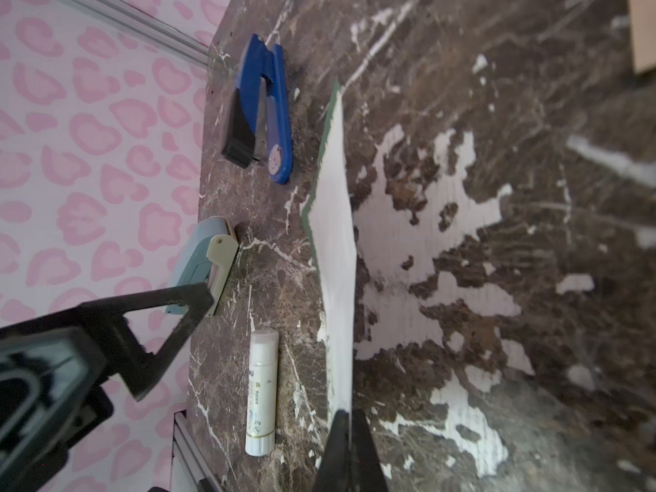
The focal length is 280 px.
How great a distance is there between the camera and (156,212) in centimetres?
59.5

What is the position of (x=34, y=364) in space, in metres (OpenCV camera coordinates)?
(-0.083, 0.031, 0.085)

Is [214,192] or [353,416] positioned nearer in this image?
[353,416]

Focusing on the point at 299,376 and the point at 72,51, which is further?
the point at 72,51

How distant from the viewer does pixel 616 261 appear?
0.283ft

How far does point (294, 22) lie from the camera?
29.3 cm

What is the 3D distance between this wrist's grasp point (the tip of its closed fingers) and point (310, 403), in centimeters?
14.2

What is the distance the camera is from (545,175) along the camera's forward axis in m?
0.10

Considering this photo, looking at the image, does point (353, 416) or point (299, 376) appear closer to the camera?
point (353, 416)

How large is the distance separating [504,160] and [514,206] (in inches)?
0.80

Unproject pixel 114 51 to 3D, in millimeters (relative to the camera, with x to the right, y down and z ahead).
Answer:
(-416, -358, 575)

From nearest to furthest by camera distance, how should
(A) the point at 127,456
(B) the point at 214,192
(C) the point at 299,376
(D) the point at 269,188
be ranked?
(C) the point at 299,376
(D) the point at 269,188
(B) the point at 214,192
(A) the point at 127,456

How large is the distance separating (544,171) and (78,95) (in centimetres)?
73.1

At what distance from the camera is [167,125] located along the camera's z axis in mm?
619

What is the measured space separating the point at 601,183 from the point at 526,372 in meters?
0.07

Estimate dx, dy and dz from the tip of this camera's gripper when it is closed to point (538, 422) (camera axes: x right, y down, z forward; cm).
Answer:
(7.5, 1.3, 0.6)

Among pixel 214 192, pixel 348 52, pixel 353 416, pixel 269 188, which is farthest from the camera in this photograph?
pixel 214 192

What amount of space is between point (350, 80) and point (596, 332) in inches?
8.08

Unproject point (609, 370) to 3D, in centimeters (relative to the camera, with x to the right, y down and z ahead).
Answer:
(9.5, 3.9, 8.5)

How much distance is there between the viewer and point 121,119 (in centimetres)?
57.4

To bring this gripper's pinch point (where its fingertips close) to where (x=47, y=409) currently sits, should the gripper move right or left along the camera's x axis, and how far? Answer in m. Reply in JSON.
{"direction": "left", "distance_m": 0.086}

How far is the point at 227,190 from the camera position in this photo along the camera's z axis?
1.396 feet

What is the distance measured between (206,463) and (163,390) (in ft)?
0.73

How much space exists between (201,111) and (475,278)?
717 millimetres

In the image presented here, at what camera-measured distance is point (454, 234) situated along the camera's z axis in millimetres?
133

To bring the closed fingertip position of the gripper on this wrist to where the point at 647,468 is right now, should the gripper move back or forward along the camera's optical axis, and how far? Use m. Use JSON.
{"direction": "back", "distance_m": 0.017}

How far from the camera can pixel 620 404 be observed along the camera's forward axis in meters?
0.08
